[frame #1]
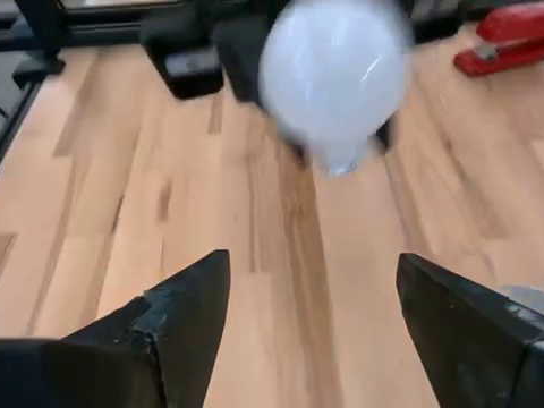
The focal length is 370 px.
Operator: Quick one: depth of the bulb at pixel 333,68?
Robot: In camera coordinates, the bulb at pixel 333,68 has a depth of 12.5 cm.
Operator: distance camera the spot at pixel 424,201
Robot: The spot at pixel 424,201 is at a depth of 31.6 cm.
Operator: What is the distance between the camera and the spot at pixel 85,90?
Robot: The camera is separated from the spot at pixel 85,90 by 44.0 cm.
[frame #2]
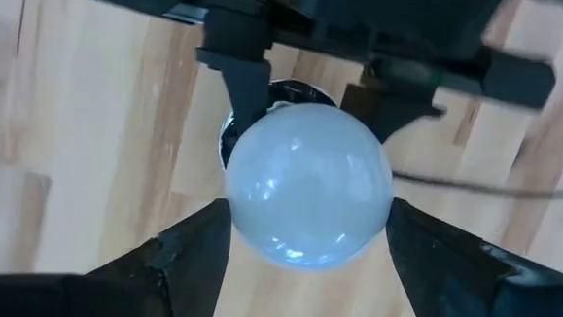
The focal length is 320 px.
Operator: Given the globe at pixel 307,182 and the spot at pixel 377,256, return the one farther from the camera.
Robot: Seen from the camera, of the globe at pixel 307,182 and the spot at pixel 377,256 the further one is the spot at pixel 377,256.
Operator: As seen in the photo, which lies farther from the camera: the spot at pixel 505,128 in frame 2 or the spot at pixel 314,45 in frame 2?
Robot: Comparing the spot at pixel 505,128 in frame 2 with the spot at pixel 314,45 in frame 2, the object at greater depth is the spot at pixel 505,128 in frame 2.
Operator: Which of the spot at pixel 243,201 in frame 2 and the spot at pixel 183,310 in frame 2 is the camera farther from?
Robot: Of the spot at pixel 243,201 in frame 2 and the spot at pixel 183,310 in frame 2, the one with the larger depth is the spot at pixel 243,201 in frame 2.
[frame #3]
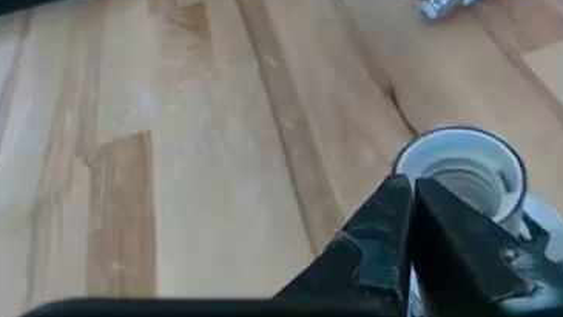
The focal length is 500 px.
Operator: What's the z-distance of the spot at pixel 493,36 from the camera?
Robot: Relative to the camera, the spot at pixel 493,36 sits at a depth of 29.0 cm.
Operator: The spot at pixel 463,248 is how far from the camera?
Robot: The scene depth at the spot at pixel 463,248 is 7.0 cm.
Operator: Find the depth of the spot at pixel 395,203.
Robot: The camera is separated from the spot at pixel 395,203 by 8.9 cm.
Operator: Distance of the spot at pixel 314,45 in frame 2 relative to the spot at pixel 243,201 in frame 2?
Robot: The distance of the spot at pixel 243,201 in frame 2 from the spot at pixel 314,45 in frame 2 is about 7.0 cm.
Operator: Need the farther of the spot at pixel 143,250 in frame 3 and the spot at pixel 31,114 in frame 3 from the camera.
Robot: Of the spot at pixel 143,250 in frame 3 and the spot at pixel 31,114 in frame 3, the one farther from the camera is the spot at pixel 31,114 in frame 3.
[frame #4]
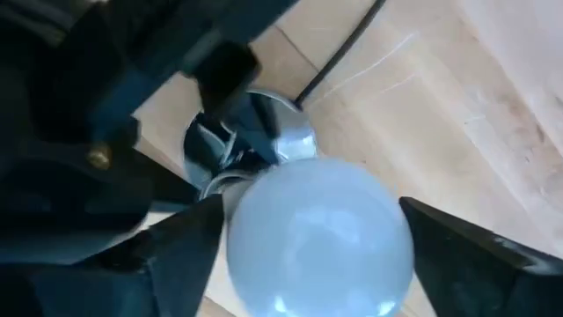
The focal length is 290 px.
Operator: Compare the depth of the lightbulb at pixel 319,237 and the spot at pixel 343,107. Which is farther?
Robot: Out of the lightbulb at pixel 319,237 and the spot at pixel 343,107, the one further from the camera is the spot at pixel 343,107.
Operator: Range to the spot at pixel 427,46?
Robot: The camera is separated from the spot at pixel 427,46 by 19.1 cm.
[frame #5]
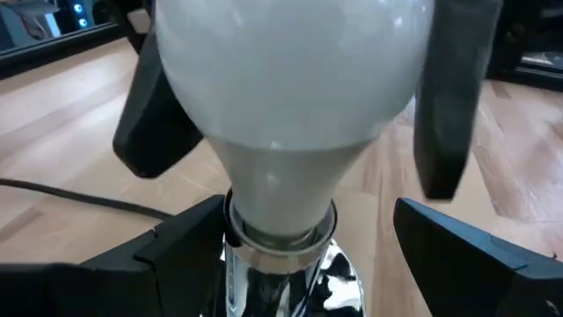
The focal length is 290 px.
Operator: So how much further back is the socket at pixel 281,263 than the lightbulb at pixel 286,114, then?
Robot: The range offset of the socket at pixel 281,263 beyond the lightbulb at pixel 286,114 is 4.3 cm.
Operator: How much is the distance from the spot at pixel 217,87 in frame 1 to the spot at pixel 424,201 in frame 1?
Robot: From the spot at pixel 217,87 in frame 1 to the spot at pixel 424,201 in frame 1 it is 20.0 cm.
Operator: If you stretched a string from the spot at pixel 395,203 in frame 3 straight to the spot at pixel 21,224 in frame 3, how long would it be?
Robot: The actual distance between the spot at pixel 395,203 in frame 3 and the spot at pixel 21,224 in frame 3 is close to 24.7 cm.
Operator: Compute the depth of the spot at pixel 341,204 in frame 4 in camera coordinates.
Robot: Looking through the camera, the spot at pixel 341,204 in frame 4 is about 8.4 cm away.
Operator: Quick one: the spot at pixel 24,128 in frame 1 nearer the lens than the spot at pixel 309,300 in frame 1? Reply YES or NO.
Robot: NO
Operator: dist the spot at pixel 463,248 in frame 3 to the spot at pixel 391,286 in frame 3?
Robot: The straight-line distance between the spot at pixel 463,248 in frame 3 and the spot at pixel 391,286 in frame 3 is 1.5 cm.
